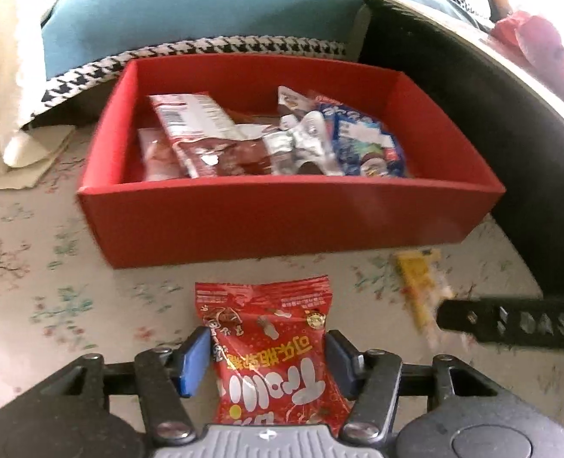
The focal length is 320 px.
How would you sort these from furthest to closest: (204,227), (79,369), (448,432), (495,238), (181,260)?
(495,238)
(181,260)
(204,227)
(79,369)
(448,432)

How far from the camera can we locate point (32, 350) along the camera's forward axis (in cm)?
13.7

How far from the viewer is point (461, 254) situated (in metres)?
0.25

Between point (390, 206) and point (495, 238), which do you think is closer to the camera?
point (390, 206)

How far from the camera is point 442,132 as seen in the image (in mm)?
258

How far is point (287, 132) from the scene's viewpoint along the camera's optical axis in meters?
0.21

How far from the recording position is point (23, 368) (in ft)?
0.42

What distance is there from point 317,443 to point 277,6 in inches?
13.93

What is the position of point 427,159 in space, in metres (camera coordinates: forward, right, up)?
(0.280, 0.140, 0.069)

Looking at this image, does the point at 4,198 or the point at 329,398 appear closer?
the point at 329,398

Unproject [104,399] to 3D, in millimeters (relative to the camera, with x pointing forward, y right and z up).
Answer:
(63, -45, -42)

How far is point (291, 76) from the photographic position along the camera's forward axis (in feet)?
0.95

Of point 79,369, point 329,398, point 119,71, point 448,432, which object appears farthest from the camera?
point 119,71

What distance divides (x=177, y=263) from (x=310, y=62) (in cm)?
22.5

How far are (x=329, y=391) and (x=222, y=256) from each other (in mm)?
103

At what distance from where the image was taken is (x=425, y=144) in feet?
0.92

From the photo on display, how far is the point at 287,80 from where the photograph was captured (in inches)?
11.45

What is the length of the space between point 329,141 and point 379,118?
0.526ft

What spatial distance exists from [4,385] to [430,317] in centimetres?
28.2

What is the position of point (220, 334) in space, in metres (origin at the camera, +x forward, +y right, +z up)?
(0.145, -0.029, -0.050)

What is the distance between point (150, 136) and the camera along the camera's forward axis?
0.25 meters

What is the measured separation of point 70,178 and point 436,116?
12.98 inches

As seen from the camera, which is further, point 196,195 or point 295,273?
point 295,273
